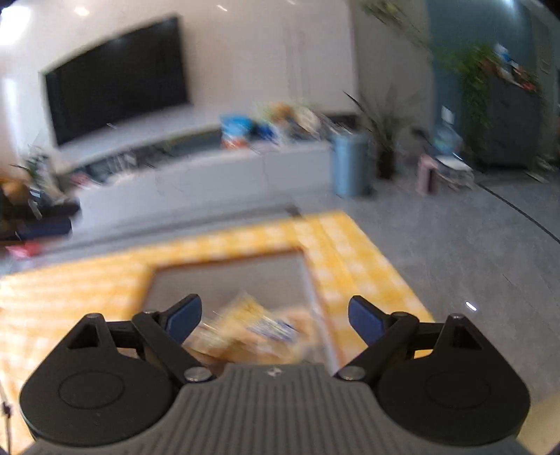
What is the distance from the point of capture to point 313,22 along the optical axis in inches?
54.65

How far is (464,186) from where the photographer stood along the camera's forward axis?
5.310ft

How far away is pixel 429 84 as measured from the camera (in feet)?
5.480

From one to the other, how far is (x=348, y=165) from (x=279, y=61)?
0.878 metres

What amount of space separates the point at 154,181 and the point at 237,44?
43.40 inches

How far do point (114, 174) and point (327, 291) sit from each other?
75.22 inches

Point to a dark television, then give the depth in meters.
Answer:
(119,77), 1.307 meters

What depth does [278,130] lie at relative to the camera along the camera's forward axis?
65.77 inches

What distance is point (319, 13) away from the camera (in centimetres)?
135.0

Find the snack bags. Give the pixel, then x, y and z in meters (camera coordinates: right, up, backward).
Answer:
[252,333], at (-0.025, -0.101, -0.261)

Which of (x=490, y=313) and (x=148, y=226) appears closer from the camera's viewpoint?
(x=490, y=313)

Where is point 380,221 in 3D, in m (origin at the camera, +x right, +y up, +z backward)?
(0.563, 0.078, -1.335)

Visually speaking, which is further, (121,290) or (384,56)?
(384,56)

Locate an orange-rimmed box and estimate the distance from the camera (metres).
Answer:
(228, 259), 0.336 metres

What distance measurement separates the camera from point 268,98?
1660 millimetres

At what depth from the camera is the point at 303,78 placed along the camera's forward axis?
1610 millimetres

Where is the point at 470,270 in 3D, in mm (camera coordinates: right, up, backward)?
(847, -147, -911)

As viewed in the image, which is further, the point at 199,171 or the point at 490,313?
the point at 199,171

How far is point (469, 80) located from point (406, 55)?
67.1 centimetres

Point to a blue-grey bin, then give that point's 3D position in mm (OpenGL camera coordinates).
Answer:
(350, 165), at (451, 432, -1514)

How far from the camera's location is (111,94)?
1359 mm
